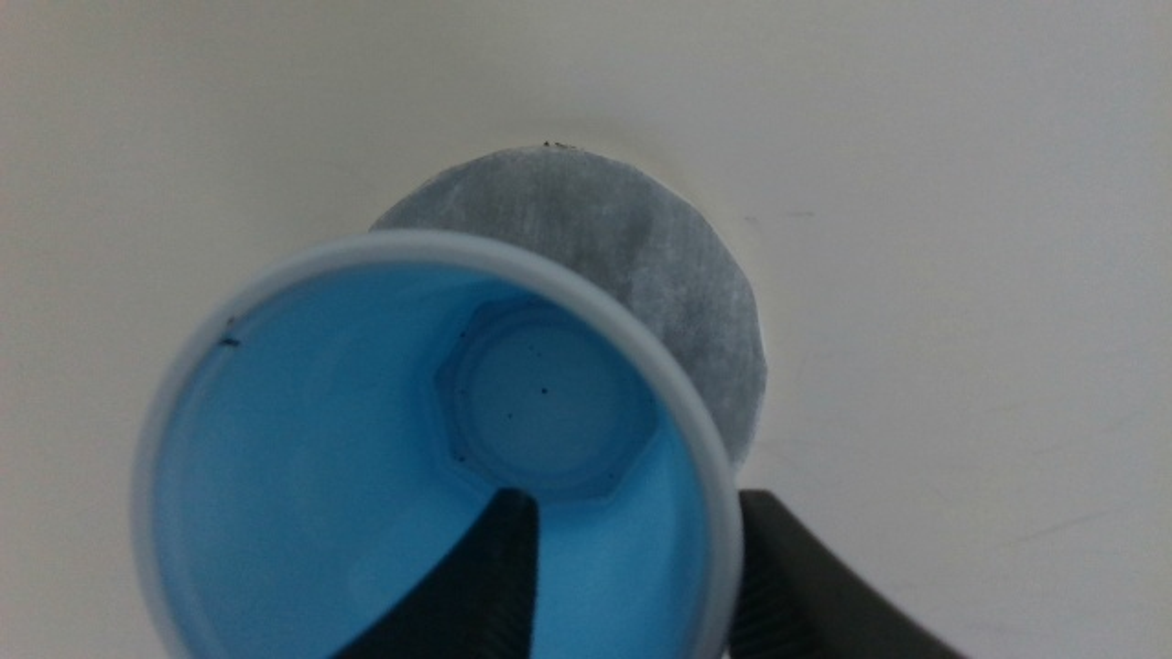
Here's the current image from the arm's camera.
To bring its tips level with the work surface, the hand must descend 54 millimeters.
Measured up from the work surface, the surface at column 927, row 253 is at 0 millimeters.
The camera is 167 millimeters above the work surface.
